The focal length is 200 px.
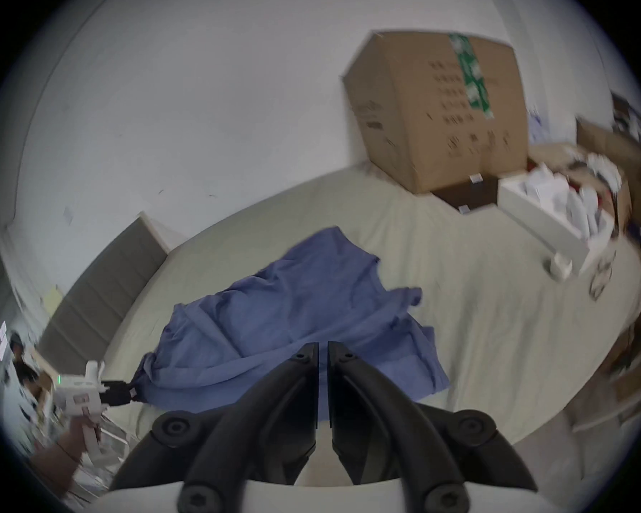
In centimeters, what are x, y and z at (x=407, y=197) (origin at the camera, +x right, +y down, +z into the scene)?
(25.8, -17.6, 55.5)

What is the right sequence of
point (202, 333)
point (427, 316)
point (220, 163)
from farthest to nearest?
1. point (220, 163)
2. point (202, 333)
3. point (427, 316)

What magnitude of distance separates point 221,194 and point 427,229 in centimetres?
112.5

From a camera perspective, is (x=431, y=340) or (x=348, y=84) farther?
(x=348, y=84)

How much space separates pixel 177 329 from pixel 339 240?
0.485m

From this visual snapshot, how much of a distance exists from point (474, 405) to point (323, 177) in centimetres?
109.4

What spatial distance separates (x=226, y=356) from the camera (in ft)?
1.058

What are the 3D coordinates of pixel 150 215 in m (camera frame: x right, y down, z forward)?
(-1.218, -0.305, 1.109)

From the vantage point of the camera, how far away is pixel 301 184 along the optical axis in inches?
42.59

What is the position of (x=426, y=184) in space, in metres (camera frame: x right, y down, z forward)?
(0.314, -0.216, 0.528)

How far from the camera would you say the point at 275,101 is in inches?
32.74

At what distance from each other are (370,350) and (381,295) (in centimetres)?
9.9

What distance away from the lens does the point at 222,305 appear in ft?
1.409

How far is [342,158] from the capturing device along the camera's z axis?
1033 mm

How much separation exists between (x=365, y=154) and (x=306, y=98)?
0.440 m

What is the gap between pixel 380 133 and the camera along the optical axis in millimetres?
655

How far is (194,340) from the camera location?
38.9 cm

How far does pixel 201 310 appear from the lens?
0.421 m

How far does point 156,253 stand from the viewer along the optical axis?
1.138 meters

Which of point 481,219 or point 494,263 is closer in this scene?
point 494,263

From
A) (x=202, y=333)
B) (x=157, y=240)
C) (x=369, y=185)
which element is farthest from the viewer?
(x=157, y=240)

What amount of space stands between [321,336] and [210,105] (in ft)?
3.993

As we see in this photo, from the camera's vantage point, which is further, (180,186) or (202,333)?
(180,186)
